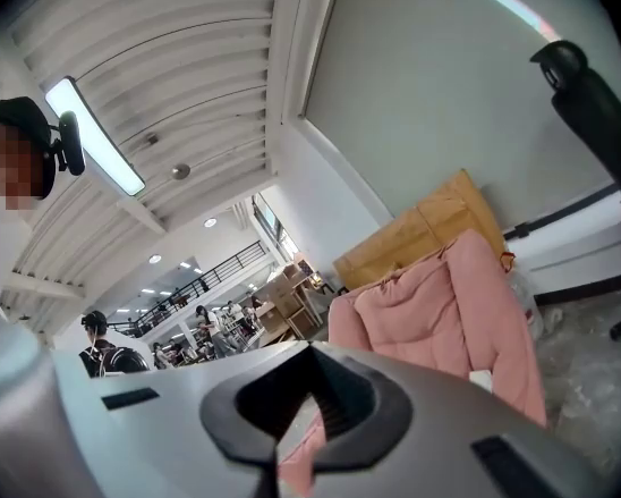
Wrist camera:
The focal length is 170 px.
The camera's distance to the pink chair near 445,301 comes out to 37cm.
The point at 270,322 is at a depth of 293cm.
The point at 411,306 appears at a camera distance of 43cm.
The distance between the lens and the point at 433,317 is 38cm.
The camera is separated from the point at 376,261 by 153cm.
